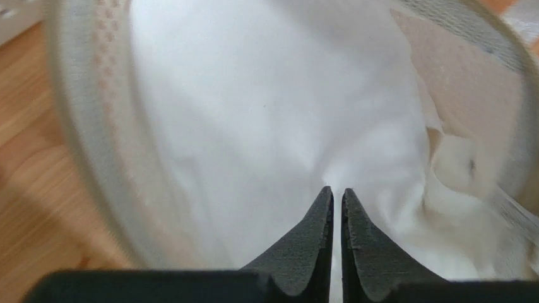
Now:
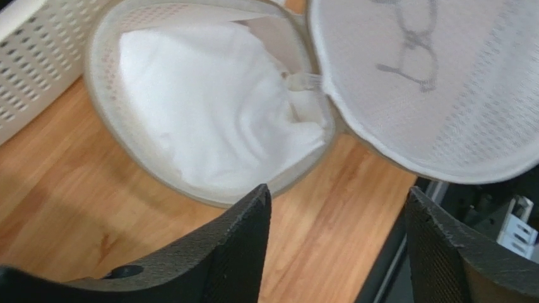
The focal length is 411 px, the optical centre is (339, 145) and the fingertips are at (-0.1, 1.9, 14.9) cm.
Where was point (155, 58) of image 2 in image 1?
[204, 8]
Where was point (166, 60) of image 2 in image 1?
[226, 19]
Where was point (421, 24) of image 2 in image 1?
out of view
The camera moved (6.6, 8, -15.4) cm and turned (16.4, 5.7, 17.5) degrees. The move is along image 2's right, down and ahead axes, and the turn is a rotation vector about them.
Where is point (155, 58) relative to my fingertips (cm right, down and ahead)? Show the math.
Match in image 1: (204, 8)
Lens distortion: small
Corrected for the turn = (204, 8) rotated by (-16.4, -5.7, -17.5) degrees = (146, 178)
Parallax in y = 178 - 58 = 120 px
Pixels from centre = 178 - 145 = 33 px
Depth = (focal length · move down - pixels from centre · move ahead) / parallax = (411 · 8 - 33 · (-15.4)) / 120 = (3288 - (-508.2)) / 120 = 3796.2 / 120 = 31.6 cm
Right of the camera = (x - centre x) · depth / focal length = (155 - 339) · 31.6 / 411 = -14.1 cm
Down from the camera = (y - centre y) · depth / focal length = (58 - 145) · 31.6 / 411 = -6.7 cm
From the fingertips = (right, down, depth) - fingertips = (-14.1, -6.7, 31.6) - (-0.1, 1.9, 14.9) = (-14.0, -8.6, 16.7) cm
Would closing now pinch that exact spot? no
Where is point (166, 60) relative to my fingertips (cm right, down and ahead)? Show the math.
Match in image 1: (226, 19)
Lens distortion: small
Corrected for the turn = (226, 19) rotated by (-16.4, -5.7, -17.5) degrees = (170, 182)
Parallax in y = 182 - 60 = 122 px
Pixels from centre = 182 - 145 = 37 px
Depth = (focal length · move down - pixels from centre · move ahead) / parallax = (411 · 8 - 37 · (-15.4)) / 122 = (3288 - (-569.8)) / 122 = 3857.8 / 122 = 31.6 cm
Right of the camera = (x - centre x) · depth / focal length = (166 - 339) · 31.6 / 411 = -13.3 cm
Down from the camera = (y - centre y) · depth / focal length = (60 - 145) · 31.6 / 411 = -6.5 cm
From the fingertips = (right, down, depth) - fingertips = (-13.3, -6.5, 31.6) - (-0.1, 1.9, 14.9) = (-13.2, -8.4, 16.7) cm
Would closing now pinch that exact spot? no
